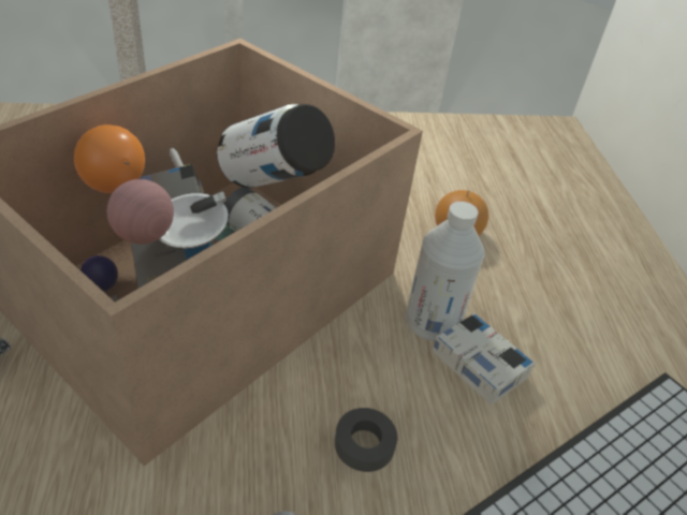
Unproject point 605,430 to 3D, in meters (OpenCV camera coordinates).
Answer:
(0.277, 0.183, 0.695)

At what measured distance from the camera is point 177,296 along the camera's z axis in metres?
0.53

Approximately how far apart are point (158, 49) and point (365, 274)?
7.018 feet

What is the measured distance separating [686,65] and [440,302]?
20.39 inches

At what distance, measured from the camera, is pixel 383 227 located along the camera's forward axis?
77.0 cm

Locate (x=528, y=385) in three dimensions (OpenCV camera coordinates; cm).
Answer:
(21.2, 14.7, 75.0)

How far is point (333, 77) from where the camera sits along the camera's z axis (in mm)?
2548

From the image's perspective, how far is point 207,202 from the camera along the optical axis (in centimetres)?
70.6

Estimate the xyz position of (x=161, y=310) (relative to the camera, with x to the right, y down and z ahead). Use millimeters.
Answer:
(-149, 43, 524)

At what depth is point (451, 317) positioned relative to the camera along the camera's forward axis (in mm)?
759

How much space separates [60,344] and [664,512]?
0.61 m

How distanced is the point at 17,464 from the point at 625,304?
2.441 ft

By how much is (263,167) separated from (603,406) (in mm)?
465

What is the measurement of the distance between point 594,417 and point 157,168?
60.9 cm

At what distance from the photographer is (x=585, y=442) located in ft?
2.24

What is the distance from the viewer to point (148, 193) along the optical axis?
2.087 ft

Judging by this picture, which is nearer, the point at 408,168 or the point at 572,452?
the point at 572,452

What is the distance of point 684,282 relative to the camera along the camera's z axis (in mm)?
909

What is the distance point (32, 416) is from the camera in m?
0.66
